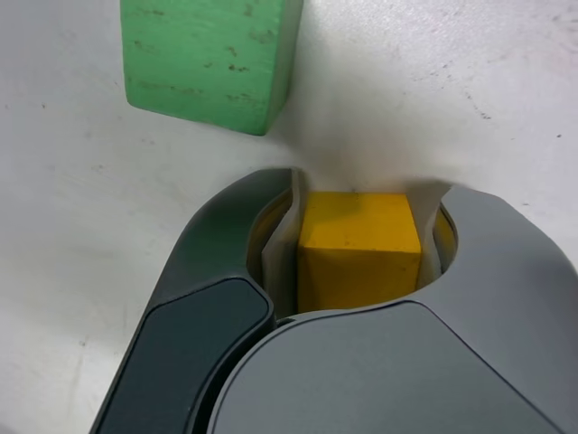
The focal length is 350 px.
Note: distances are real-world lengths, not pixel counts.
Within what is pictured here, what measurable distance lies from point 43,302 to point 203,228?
0.590 ft

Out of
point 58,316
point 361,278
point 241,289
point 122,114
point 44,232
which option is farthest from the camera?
point 58,316

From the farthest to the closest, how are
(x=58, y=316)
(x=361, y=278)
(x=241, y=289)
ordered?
(x=58, y=316)
(x=361, y=278)
(x=241, y=289)

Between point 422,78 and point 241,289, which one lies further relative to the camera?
point 422,78

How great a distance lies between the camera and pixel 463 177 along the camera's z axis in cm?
13.3

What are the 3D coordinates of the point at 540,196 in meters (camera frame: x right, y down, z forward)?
(0.096, -0.008, 0.132)

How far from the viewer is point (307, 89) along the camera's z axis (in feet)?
0.411

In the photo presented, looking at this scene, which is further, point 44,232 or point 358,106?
point 44,232

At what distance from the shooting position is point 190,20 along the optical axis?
8.3 centimetres

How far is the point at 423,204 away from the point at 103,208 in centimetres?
14.5

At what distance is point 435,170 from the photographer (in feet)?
0.437

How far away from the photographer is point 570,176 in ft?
0.417

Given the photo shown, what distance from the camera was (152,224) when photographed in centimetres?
16.8

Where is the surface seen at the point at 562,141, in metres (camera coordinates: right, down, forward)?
(0.096, -0.026, 0.121)

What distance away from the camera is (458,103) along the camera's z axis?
12.0 cm

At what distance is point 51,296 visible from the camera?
20.7 cm

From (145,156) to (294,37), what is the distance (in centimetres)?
8.0

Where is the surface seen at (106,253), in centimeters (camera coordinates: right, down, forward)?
(-9.4, 1.9, 18.3)

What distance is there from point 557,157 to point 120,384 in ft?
0.490

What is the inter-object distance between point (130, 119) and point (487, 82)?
13.2 centimetres

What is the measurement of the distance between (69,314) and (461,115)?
23.4 centimetres

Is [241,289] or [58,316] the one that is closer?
[241,289]

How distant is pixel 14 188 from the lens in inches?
6.65
